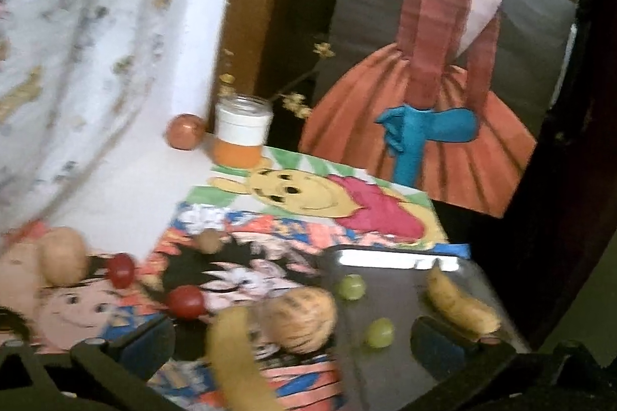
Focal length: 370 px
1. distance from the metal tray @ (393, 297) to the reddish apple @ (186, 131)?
42.4 centimetres.
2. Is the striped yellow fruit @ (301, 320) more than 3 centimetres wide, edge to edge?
Yep.
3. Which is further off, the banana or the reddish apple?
The reddish apple.
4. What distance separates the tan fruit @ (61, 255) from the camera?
27.4 centimetres.
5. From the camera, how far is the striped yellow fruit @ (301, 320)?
27.3 centimetres.
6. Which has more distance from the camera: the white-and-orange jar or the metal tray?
The white-and-orange jar.
